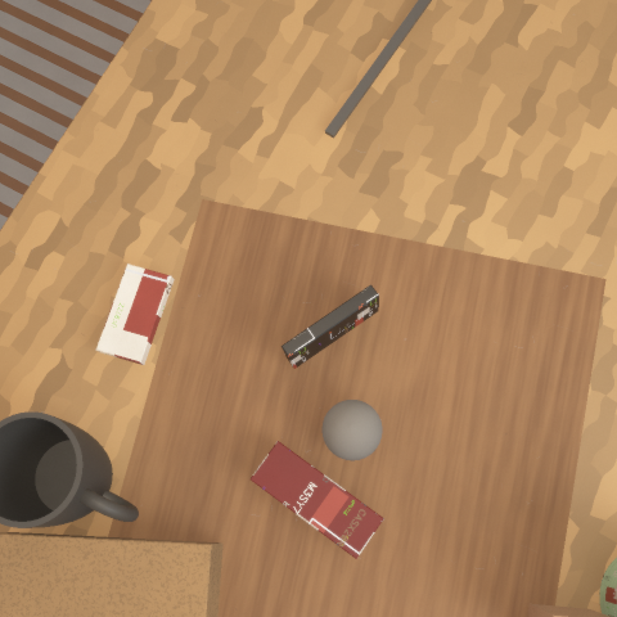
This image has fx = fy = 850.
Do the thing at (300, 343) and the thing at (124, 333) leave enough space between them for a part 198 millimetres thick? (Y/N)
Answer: N
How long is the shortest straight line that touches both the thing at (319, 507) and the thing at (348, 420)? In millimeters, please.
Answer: 16 millimetres
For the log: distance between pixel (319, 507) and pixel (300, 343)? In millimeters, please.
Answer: 113 millimetres
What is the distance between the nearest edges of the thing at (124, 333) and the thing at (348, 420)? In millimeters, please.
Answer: 145 millimetres
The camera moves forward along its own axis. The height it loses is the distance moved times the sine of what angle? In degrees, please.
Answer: 75°
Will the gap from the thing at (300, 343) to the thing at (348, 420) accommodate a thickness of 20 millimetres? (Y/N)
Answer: Y
